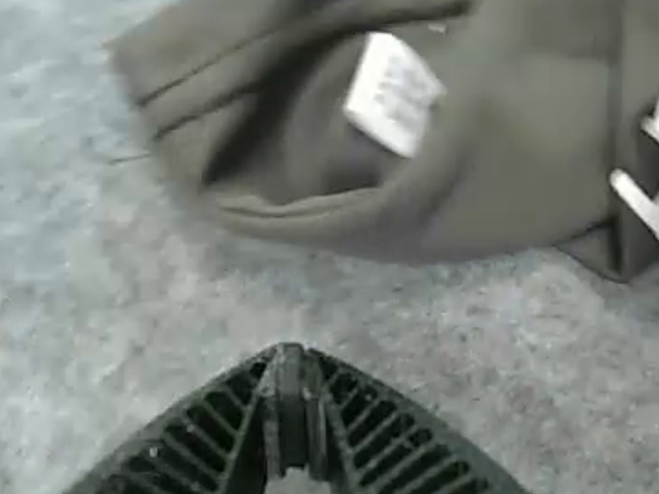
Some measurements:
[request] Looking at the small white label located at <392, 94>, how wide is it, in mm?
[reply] Approximately 13mm.
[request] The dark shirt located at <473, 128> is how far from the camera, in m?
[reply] Its depth is about 0.131m.
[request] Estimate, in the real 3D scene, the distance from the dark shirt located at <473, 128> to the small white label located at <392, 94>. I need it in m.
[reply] About 0.015m.
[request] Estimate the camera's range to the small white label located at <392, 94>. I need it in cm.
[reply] Around 12.5cm.
